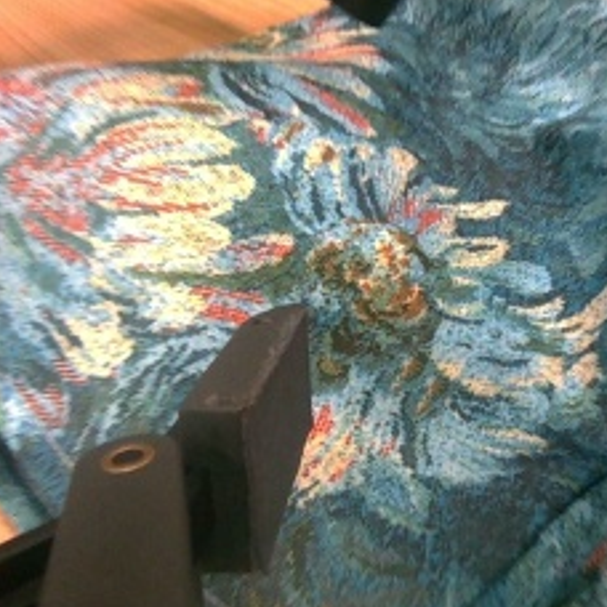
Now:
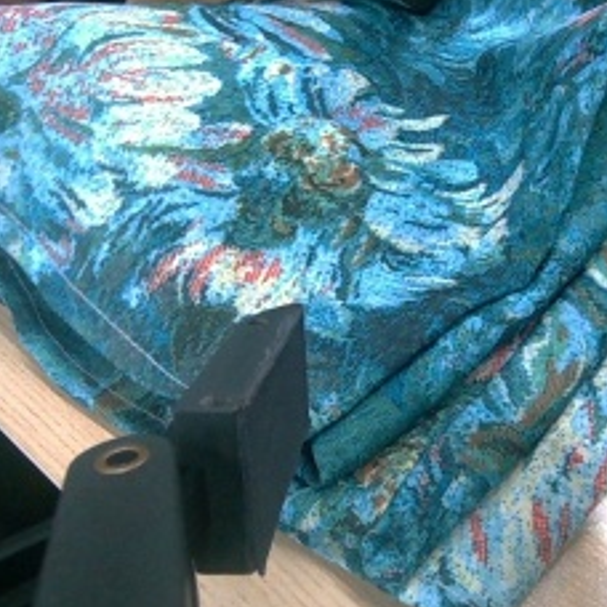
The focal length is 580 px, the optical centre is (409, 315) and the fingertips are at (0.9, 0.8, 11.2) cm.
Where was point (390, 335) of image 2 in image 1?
[482, 530]
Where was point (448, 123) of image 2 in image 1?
[510, 212]
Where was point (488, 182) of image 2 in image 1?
[566, 297]
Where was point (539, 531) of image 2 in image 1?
out of view
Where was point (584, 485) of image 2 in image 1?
out of view
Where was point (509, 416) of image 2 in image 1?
out of view
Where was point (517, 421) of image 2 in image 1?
out of view
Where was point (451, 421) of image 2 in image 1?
out of view
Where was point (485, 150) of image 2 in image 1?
[558, 253]
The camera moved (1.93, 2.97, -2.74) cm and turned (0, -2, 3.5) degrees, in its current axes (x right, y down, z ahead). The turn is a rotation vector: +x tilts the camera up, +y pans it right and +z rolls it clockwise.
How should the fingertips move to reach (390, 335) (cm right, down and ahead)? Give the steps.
Match in image 1: (482, 530)
Lens distortion: small
With the camera's turn undone = (482, 530) rotated by (0, 2, -3.5) degrees = (516, 526)
Shift in y = 526 - 335 = 191 px
Pixels from centre = 526 - 315 = 211 px
Depth = (focal length × move down - pixels from centre × move ahead) / shift = (580 × 2.97 - 211 × (-2.74)) / 191 = (1722.6 - (-578.14)) / 191 = 2300.74 / 191 = 12.0 cm
Right of the camera = (x - centre x) × depth / focal length = (390 - 409) × 12.0 / 580 = -0.4 cm
Down from the camera = (y - centre y) × depth / focal length = (335 - 315) × 12.0 / 580 = 0.4 cm
From the fingertips = (right, down, depth) - fingertips = (-0.4, 0.4, 12.0) - (0.9, 0.8, 11.2) = (-1.3, -0.4, 0.8) cm
Between the fingers? maybe
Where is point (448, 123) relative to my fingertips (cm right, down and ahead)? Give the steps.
Match in image 1: (510, 212)
Lens distortion: small
With the camera's turn undone = (510, 212) rotated by (0, 2, -3.5) degrees = (524, 205)
Shift in y = 205 - 123 = 82 px
Pixels from centre = 205 - 315 = -110 px
Depth = (focal length × move down - pixels from centre × move ahead) / shift = (580 × 2.97 - (-110) × (-2.74)) / 82 = (1722.6 - 301.4) / 82 = 1421.2 / 82 = 17.3 cm
Right of the camera = (x - centre x) × depth / focal length = (448 - 409) × 17.3 / 580 = 1.2 cm
Down from the camera = (y - centre y) × depth / focal length = (123 - 315) × 17.3 / 580 = -5.7 cm
From the fingertips = (right, down, depth) - fingertips = (1.2, -5.7, 17.3) - (0.9, 0.8, 11.2) = (0.3, -6.5, 6.1) cm
Between the fingers? no
